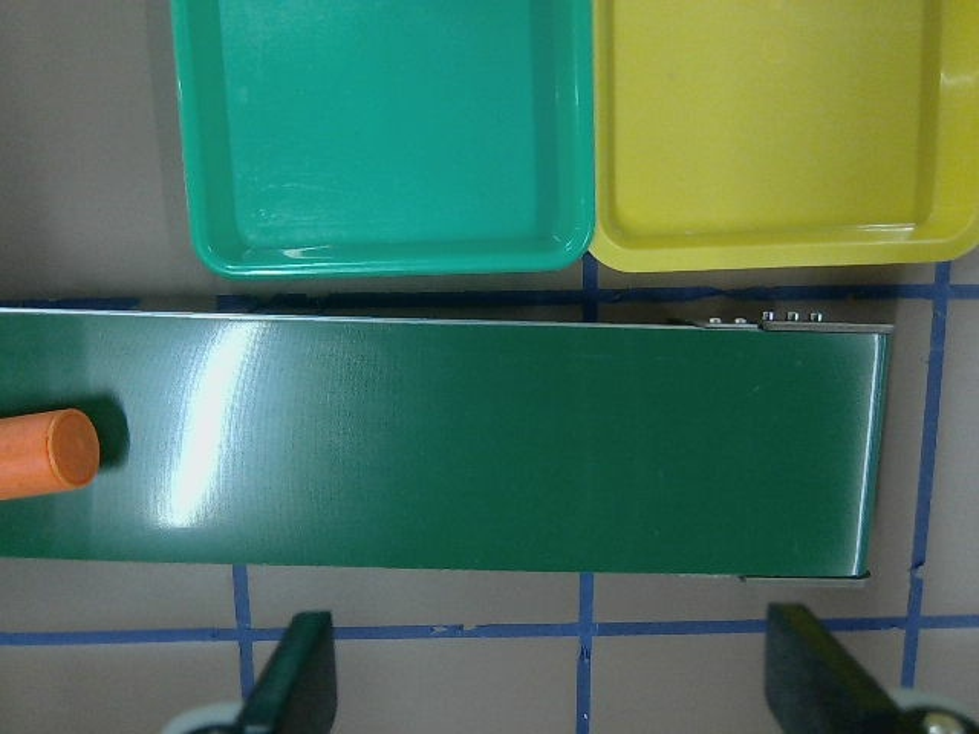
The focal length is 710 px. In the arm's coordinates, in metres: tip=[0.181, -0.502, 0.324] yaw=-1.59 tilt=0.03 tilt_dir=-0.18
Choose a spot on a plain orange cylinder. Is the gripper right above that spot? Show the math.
Plain orange cylinder: pixel (49, 450)
Spot straight below the gripper: (512, 429)
Gap right in the image ~ -0.253 m
Gap up in the image ~ -0.001 m
Image right, in the arm's axes = (cos(yaw), sin(yaw)) = (cos(-1.59), sin(-1.59)) = (-0.019, -1.000)
Image up, in the arm's axes = (-sin(yaw), cos(yaw)) = (1.000, -0.019)
Move = gap right * image right + gap up * image up = -0.253 * (-0.019, -1.000) + (-0.001) * (1.000, -0.019) = (0.004, 0.253) m
Target = tip + move = (0.181, -0.502) + (0.004, 0.253) = (0.185, -0.249) m
Distance to move = sqrt(0.004**2 + 0.253**2) = 0.253 m
Lined up (within 0.02 m)? 0.253 >= 0.02, so no
